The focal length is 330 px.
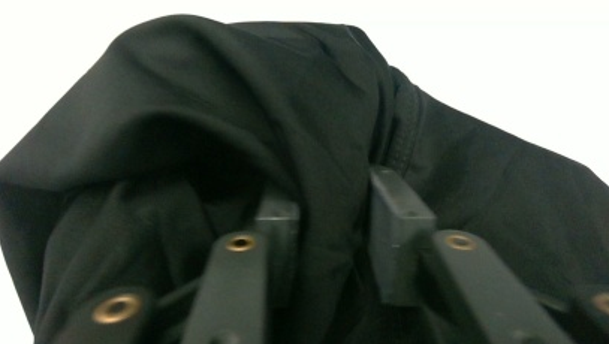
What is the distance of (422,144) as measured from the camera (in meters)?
0.122

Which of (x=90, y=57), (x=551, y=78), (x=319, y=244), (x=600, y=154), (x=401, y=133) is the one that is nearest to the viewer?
(x=319, y=244)

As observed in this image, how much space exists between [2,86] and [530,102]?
1.002 ft

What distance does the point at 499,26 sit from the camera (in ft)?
0.652

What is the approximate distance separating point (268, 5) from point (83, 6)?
0.138m

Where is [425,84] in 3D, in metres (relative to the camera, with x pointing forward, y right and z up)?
(0.178, 0.067, 0.048)

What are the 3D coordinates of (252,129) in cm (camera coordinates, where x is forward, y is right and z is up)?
(9.0, -1.5, 1.2)

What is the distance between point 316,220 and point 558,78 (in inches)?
6.87

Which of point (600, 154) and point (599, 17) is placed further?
point (599, 17)

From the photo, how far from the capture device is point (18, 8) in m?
0.237

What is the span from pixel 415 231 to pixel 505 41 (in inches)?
6.99

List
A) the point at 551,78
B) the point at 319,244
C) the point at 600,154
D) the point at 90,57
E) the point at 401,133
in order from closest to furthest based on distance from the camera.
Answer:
1. the point at 319,244
2. the point at 401,133
3. the point at 600,154
4. the point at 551,78
5. the point at 90,57

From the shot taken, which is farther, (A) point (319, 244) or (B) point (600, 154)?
(B) point (600, 154)

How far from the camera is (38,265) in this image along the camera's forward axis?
9.7 cm

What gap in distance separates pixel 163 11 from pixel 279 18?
0.272ft

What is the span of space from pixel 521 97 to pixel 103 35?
10.22 inches

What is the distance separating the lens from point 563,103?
16.7 cm

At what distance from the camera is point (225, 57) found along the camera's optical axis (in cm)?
8.9

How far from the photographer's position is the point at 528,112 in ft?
0.542

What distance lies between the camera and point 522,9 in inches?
8.05

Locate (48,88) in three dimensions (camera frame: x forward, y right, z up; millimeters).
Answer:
(194, -155, 50)

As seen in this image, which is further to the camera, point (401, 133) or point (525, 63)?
point (525, 63)

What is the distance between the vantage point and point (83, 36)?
216 millimetres
